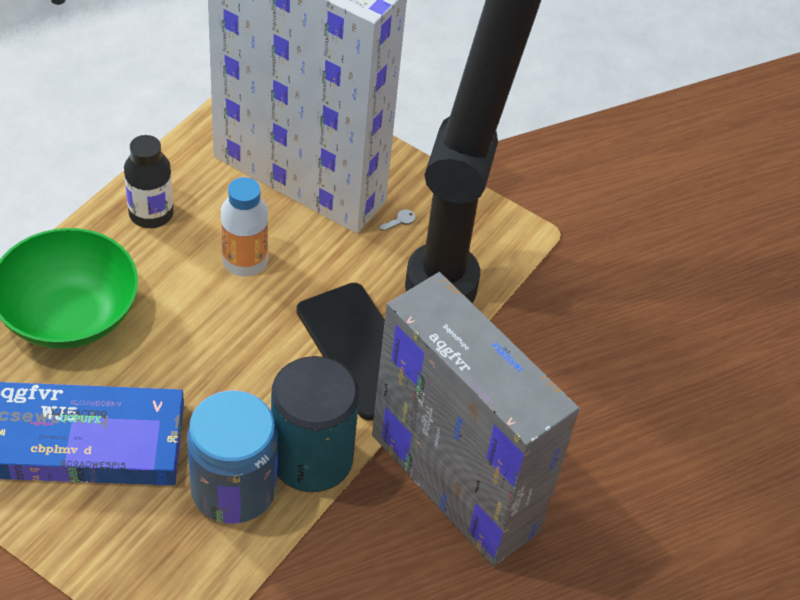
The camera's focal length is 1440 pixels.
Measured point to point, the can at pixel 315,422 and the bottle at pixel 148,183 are 34 centimeters apart.
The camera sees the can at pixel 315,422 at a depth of 118 centimeters.
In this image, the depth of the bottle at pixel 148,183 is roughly 139 centimeters.
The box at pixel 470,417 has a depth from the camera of 113 centimeters.
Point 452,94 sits 271 centimeters from the camera.
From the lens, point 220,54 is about 138 centimeters away.
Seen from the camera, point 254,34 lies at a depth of 134 centimeters.
